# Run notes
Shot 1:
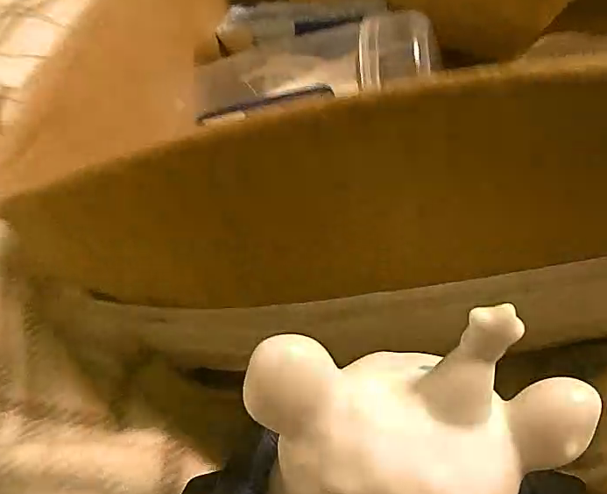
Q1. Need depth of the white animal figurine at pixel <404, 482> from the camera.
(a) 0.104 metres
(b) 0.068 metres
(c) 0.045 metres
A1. b

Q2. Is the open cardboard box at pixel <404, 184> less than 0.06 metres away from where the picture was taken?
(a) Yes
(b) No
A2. b

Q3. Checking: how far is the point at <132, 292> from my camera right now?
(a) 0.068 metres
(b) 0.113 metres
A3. b

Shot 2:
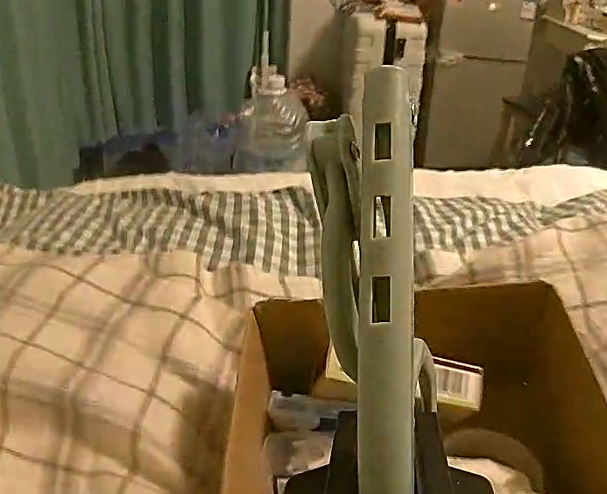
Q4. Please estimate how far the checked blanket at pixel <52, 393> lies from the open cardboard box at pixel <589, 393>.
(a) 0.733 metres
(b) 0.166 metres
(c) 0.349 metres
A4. c

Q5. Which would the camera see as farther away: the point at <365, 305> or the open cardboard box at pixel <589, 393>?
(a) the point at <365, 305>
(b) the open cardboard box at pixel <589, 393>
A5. b

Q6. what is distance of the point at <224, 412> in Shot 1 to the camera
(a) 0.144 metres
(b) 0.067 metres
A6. a

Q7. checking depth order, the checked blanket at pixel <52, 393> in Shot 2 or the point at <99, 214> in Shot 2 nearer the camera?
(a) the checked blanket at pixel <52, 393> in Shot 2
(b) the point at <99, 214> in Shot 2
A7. a

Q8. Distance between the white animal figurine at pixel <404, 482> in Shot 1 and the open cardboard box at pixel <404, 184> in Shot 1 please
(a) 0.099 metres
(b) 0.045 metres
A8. b

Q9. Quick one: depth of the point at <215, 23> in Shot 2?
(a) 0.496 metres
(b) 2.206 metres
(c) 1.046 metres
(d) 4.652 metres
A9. b

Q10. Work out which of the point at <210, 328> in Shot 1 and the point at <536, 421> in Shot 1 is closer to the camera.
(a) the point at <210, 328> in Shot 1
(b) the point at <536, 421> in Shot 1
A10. b

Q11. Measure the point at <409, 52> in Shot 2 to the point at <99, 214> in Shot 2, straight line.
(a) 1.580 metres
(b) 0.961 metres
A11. a

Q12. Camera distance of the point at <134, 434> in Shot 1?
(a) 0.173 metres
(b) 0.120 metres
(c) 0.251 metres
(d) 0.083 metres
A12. b

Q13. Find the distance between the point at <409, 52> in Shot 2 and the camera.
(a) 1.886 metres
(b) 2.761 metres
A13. a

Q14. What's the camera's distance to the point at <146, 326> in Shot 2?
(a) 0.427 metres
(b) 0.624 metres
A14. a

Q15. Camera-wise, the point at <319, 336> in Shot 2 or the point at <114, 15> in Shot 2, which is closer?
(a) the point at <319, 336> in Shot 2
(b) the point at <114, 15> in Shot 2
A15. a

